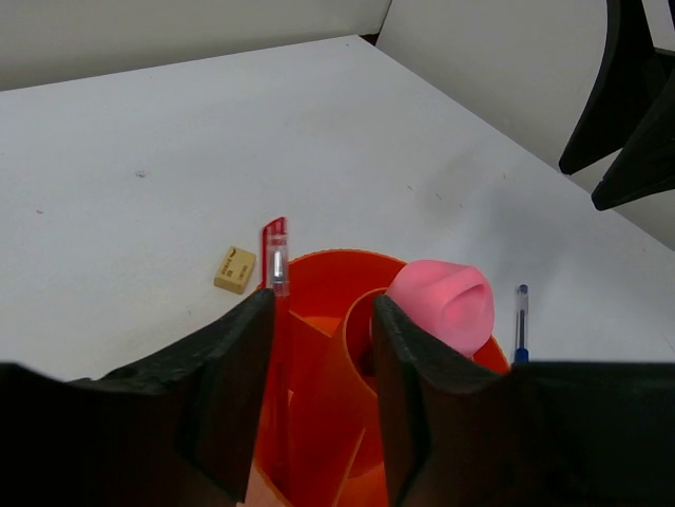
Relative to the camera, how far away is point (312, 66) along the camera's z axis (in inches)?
23.50

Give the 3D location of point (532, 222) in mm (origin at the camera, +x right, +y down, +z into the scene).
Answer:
(243, -44, 515)

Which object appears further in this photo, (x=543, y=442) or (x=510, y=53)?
(x=510, y=53)

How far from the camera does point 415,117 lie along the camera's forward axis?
1.958 feet

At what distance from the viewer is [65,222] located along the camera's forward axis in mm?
298

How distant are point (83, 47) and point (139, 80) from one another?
5.6 cm

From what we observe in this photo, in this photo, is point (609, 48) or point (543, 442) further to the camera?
point (609, 48)

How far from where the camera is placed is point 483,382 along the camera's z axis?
71 millimetres

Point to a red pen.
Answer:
[275,251]

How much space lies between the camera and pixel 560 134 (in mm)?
665

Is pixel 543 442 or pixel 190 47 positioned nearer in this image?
pixel 543 442

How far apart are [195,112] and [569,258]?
45.6 cm

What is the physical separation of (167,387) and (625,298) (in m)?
0.546

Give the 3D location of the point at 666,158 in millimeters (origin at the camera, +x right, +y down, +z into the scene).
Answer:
(193, -58, 240)

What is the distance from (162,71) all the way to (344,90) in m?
0.239

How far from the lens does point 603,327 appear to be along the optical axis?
42.6 cm

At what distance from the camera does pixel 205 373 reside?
0.259ft

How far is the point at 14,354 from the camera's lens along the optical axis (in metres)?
0.233
